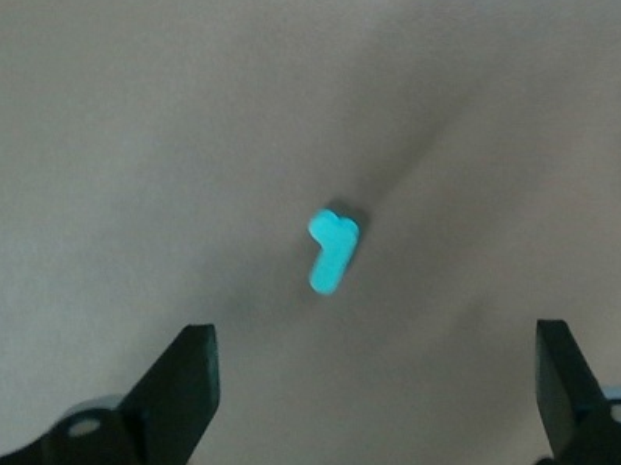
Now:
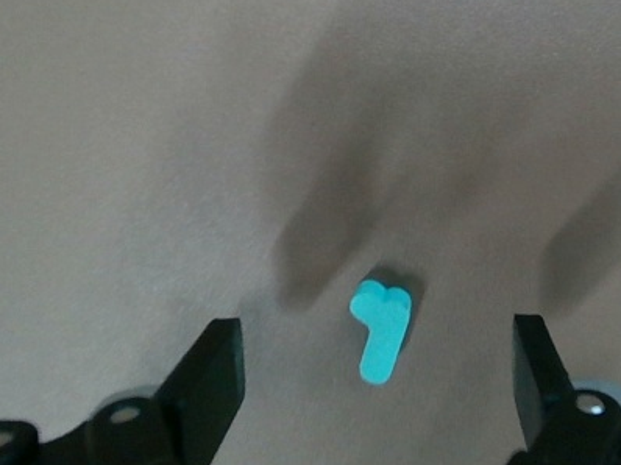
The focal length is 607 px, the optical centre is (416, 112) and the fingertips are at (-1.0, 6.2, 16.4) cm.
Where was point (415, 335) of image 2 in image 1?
[359, 257]
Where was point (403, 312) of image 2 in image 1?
[351, 238]
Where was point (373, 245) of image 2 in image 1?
[332, 183]
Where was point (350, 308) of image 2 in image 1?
[308, 229]
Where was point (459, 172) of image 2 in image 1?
[410, 133]
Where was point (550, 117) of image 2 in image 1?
[485, 97]
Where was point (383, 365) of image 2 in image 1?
[330, 278]
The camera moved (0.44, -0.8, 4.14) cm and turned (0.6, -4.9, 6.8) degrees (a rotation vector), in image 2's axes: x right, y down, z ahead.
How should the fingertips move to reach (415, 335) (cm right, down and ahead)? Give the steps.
Same point in image 1: (359, 257)
Lens distortion: small
Without the rotation = (359, 257) rotated by (-0.6, 4.9, -6.8) degrees = (429, 266)
Shift in y = 266 - 335 = -69 px
Pixels from centre = 266 - 112 = 154 px
Depth = (focal length * move down - pixels from centre * move ahead) / shift = (607 * (-0.8) - 154 * 4.14) / (-69) = (-485.6 - 637.56) / (-69) = -1123.16 / (-69) = 16.3 cm
Right of the camera = (x - centre x) * depth / focal length = (415 - 416) * 16.3 / 607 = 0.0 cm
Down from the camera = (y - centre y) * depth / focal length = (335 - 112) * 16.3 / 607 = 6.0 cm
Offset = (right, down, depth) - fingertips = (0.0, 6.0, 16.3) - (-1.0, 6.2, 16.4) = (1.0, -0.2, -0.1) cm
Between the fingers? yes
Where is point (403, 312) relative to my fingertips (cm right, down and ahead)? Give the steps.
Same point in image 1: (351, 238)
Lens distortion: small
Without the rotation = (351, 238) rotated by (-0.6, 4.9, -6.8) degrees = (419, 248)
Shift in y = 248 - 312 = -64 px
Pixels from centre = 248 - 112 = 136 px
Depth = (focal length * move down - pixels from centre * move ahead) / shift = (607 * (-0.8) - 136 * 4.14) / (-64) = (-485.6 - 563.04) / (-64) = -1048.64 / (-64) = 16.4 cm
Right of the camera = (x - centre x) * depth / focal length = (403 - 416) * 16.4 / 607 = -0.4 cm
Down from the camera = (y - centre y) * depth / focal length = (312 - 112) * 16.4 / 607 = 5.4 cm
Offset = (right, down, depth) - fingertips = (-0.4, 5.4, 16.4) - (-1.0, 6.2, 16.4) = (0.6, -0.8, 0.0) cm
Between the fingers? yes
